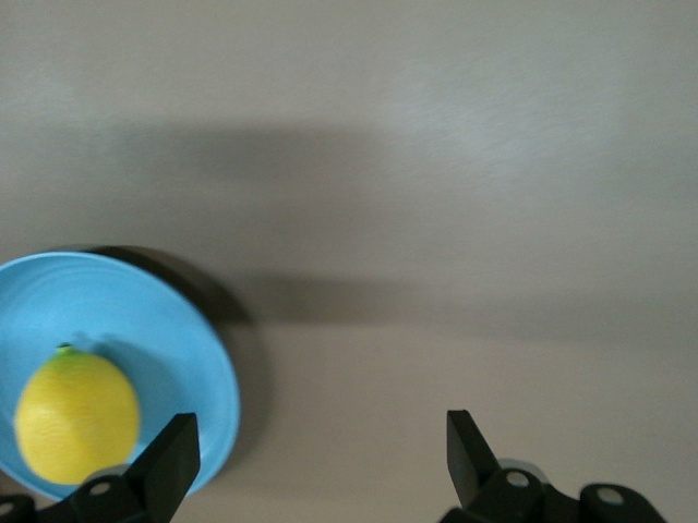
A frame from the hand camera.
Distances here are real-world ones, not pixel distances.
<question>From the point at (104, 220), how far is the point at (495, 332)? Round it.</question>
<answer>Roughly 27 cm.</answer>
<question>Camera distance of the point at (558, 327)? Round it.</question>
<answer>Roughly 28 cm.</answer>
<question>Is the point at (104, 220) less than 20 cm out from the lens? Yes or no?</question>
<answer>No.</answer>
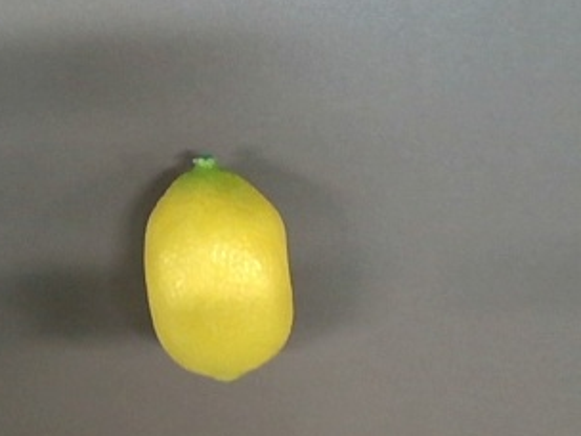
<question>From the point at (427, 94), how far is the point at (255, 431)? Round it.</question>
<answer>Roughly 18 cm.</answer>
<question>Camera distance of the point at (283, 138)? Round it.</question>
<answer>Roughly 32 cm.</answer>
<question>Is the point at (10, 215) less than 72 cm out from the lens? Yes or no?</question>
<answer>Yes.</answer>
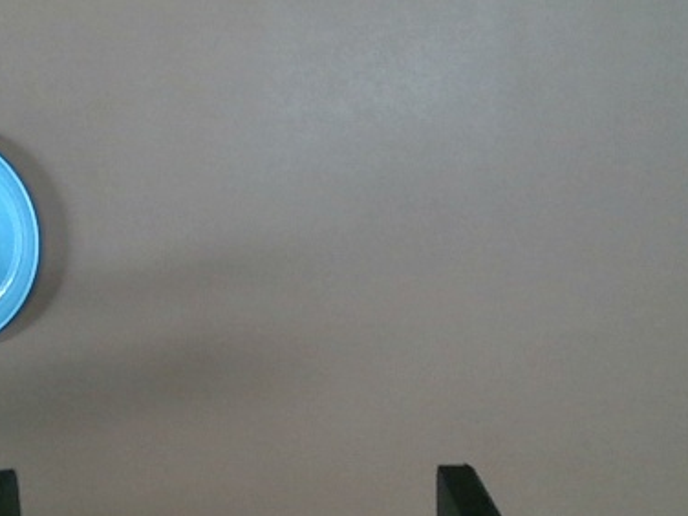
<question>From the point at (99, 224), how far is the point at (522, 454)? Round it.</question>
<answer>Roughly 43 cm.</answer>
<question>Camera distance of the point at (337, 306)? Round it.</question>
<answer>Roughly 63 cm.</answer>
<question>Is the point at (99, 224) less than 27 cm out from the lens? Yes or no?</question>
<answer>No.</answer>
